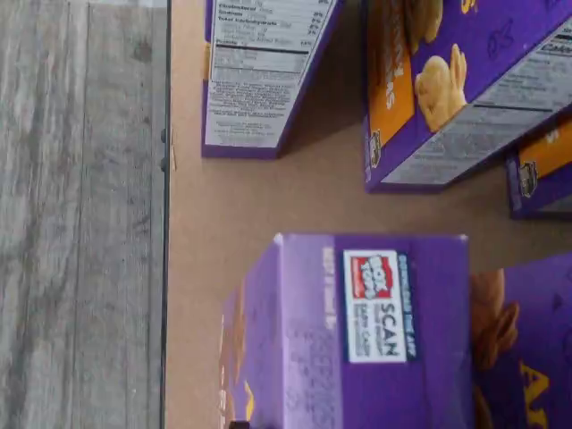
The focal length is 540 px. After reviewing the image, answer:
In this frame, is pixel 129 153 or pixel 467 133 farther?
pixel 129 153

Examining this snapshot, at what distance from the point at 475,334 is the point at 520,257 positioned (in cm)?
15.4

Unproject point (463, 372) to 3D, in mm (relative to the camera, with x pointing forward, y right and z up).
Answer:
(121, 38, -33)

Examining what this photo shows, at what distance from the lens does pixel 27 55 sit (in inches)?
15.56

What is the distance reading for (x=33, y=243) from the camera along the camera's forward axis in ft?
1.206

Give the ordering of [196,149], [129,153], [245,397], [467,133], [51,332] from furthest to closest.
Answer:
1. [129,153]
2. [51,332]
3. [196,149]
4. [467,133]
5. [245,397]

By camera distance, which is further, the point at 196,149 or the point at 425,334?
the point at 196,149

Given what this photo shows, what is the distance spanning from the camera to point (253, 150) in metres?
0.320

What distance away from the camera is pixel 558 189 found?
1.013 ft

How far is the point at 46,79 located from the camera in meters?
0.394

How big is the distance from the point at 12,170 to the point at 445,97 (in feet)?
0.971

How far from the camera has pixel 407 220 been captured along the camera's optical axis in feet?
1.130

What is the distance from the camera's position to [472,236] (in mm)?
349

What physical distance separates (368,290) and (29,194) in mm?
325

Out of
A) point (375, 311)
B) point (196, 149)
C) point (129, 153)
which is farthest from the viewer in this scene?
point (129, 153)

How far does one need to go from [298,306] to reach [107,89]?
13.26 inches

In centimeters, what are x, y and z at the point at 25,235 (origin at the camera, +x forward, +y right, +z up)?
(36.8, -18.2, -0.8)

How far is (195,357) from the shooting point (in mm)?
305

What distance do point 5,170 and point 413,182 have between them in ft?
0.905

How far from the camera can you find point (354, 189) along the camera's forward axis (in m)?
0.343

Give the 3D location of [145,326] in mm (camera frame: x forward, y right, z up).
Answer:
(369, -101, -70)

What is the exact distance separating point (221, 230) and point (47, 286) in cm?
13.3
